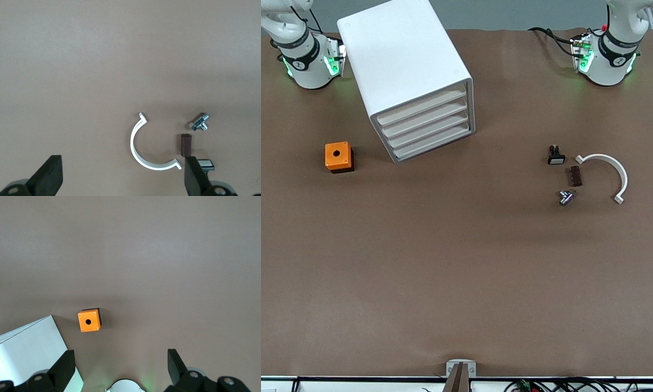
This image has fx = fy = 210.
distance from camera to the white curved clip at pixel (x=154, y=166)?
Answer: 0.612 meters
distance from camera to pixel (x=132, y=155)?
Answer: 0.623 meters
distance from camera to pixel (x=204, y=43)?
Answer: 0.553 meters
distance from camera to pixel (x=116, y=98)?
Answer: 0.591 meters
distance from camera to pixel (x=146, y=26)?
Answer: 0.550 meters
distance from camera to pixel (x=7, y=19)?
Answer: 0.560 meters
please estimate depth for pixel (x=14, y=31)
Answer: 0.566 meters
